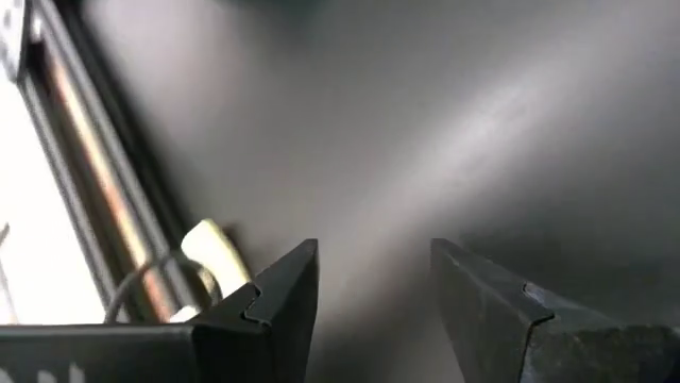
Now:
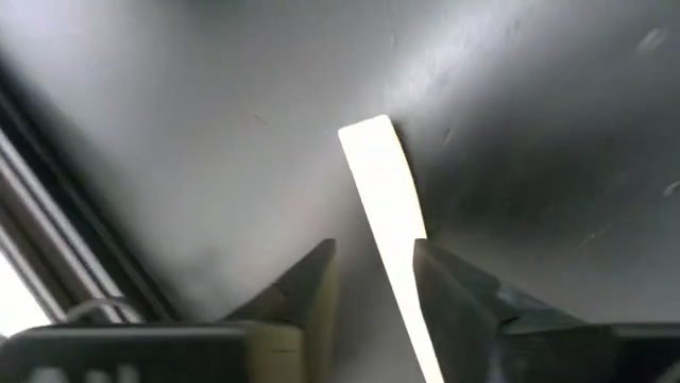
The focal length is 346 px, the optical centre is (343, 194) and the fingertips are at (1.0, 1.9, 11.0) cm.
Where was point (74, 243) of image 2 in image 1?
[145, 217]
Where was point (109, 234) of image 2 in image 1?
[173, 216]
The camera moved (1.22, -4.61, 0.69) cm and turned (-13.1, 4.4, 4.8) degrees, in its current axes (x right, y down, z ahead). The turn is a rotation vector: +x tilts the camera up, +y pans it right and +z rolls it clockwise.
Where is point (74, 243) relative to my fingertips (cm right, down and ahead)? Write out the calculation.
Same point in image 1: (145, 217)
Lens distortion: small
Without the rotation = (145, 217) rotated by (13.1, -4.4, -4.8) degrees = (106, 155)
Disparity in y = 155 − 243 = -88 px
Pixels from centre = 155 − 194 = -39 px
Depth = (focal length × move down − pixels from centre × move ahead) / disparity = (346 × (-4.61) − (-39) × 0.69) / (-88) = (-1595.06 − (-26.91)) / (-88) = -1568.15 / (-88) = 17.8 cm
Right of the camera ≈ -14.0 cm
Down from the camera ≈ 2.5 cm
From the fingertips = (right, down, depth) − fingertips = (-14.0, 2.5, 17.8) − (1.0, 1.9, 11.0) = (-15.0, 0.6, 6.8) cm
Between the fingers? no
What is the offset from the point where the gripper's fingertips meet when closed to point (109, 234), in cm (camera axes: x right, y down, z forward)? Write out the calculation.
Same point in image 1: (173, 216)
Lens distortion: small
Without the rotation = (173, 216) rotated by (13.1, -4.4, -4.8) degrees = (136, 152)
Disparity in y = 152 − 234 = -82 px
Pixels from centre = 152 − 194 = -42 px
Depth = (focal length × move down − pixels from centre × move ahead) / disparity = (346 × (-4.61) − (-42) × 0.69) / (-82) = (-1595.06 − (-28.98)) / (-82) = -1566.08 / (-82) = 19.1 cm
Right of the camera ≈ -13.1 cm
Down from the camera ≈ 2.2 cm
From the fingertips = (right, down, depth) − fingertips = (-13.1, 2.2, 19.1) − (1.0, 1.9, 11.0) = (-14.1, 0.3, 8.1) cm
Between the fingers? no
